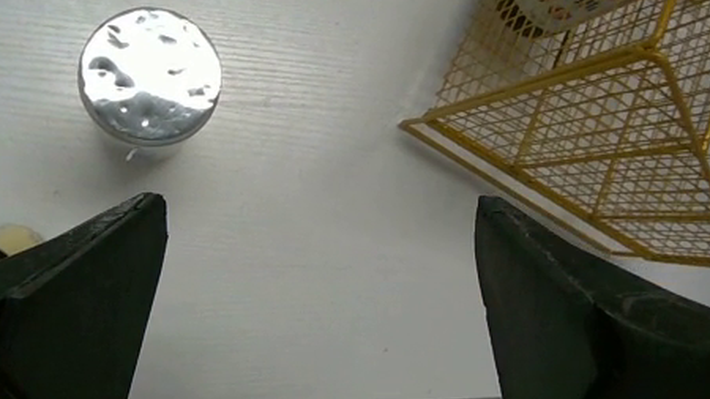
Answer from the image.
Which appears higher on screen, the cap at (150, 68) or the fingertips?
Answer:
In the picture, the cap at (150, 68) appears higher than the fingertips.
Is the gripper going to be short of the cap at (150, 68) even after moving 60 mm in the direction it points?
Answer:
Yes
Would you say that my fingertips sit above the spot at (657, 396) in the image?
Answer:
Yes.
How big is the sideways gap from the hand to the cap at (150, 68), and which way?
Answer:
My estimate is 2.9 in left.
